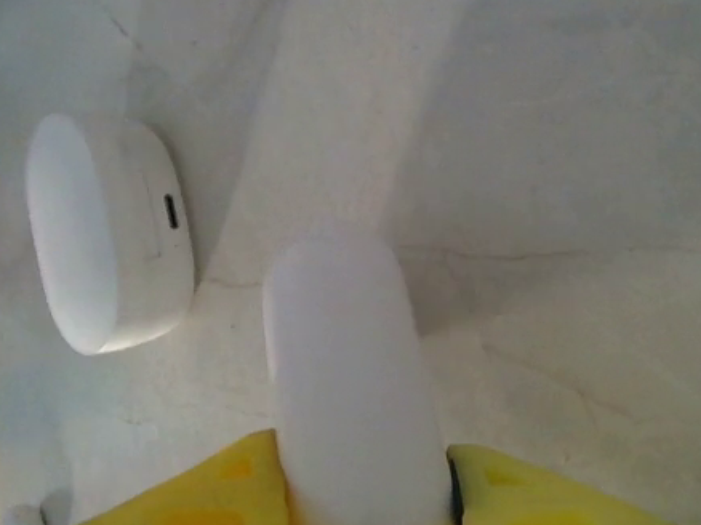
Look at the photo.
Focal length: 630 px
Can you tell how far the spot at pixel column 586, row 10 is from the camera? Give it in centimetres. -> The camera is 8.9 centimetres from the spot at pixel column 586, row 10.
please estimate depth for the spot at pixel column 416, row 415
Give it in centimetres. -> The spot at pixel column 416, row 415 sits about 7.9 centimetres away.
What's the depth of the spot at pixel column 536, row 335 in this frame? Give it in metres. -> Depth: 0.101 metres.
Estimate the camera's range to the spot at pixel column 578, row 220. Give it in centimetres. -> Its depth is about 9.4 centimetres.
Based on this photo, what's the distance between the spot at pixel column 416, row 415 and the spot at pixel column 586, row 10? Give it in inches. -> About 2.4 inches.
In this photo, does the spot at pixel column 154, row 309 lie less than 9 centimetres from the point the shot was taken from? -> no
